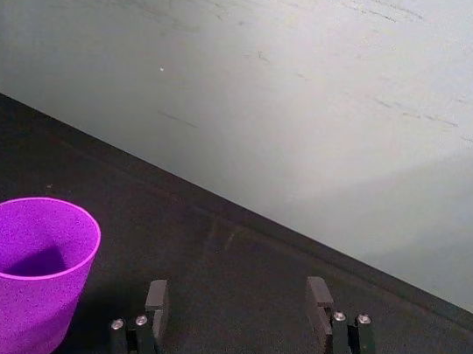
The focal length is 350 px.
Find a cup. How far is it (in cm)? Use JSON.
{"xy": [31, 247], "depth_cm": 21.9}
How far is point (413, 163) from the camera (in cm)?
62.4
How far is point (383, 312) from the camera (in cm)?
34.6
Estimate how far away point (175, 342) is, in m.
0.261
